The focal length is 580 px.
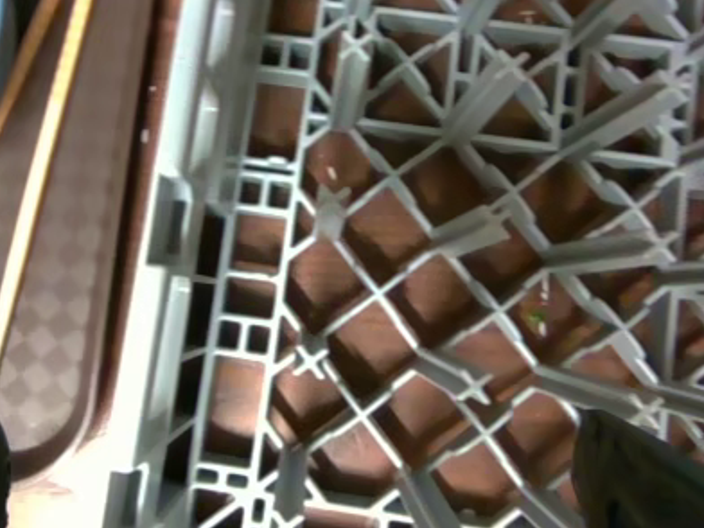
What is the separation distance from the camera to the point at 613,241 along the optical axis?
0.224 meters

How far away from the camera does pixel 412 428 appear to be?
0.931 feet

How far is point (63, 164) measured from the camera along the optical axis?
0.904ft

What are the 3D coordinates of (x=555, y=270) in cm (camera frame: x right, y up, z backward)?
(8.9, -0.3, -27.1)

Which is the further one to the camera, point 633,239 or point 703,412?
point 703,412

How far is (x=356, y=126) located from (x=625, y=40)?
13.1 cm

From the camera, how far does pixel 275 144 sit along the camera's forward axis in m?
0.284

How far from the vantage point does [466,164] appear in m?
0.286

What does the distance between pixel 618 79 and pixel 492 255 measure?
0.099 m

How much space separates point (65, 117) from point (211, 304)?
12.3cm

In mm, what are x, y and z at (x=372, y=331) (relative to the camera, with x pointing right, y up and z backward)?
(9, -32, -284)

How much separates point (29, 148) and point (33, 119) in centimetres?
1.5

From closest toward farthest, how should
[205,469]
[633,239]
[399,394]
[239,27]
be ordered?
[633,239]
[239,27]
[205,469]
[399,394]

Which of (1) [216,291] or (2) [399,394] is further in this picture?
(2) [399,394]

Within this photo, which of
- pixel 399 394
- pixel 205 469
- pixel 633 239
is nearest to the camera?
pixel 633 239

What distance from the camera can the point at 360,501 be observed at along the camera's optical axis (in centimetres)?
26.9

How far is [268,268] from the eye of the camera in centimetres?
27.7

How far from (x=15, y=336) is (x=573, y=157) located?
0.280 m

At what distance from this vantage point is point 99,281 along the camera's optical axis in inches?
10.72

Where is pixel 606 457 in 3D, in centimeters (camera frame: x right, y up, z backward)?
(3.6, -2.8, -9.0)

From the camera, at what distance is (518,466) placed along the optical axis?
0.938 ft

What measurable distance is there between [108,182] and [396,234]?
14.4 cm

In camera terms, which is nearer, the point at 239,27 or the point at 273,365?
the point at 239,27
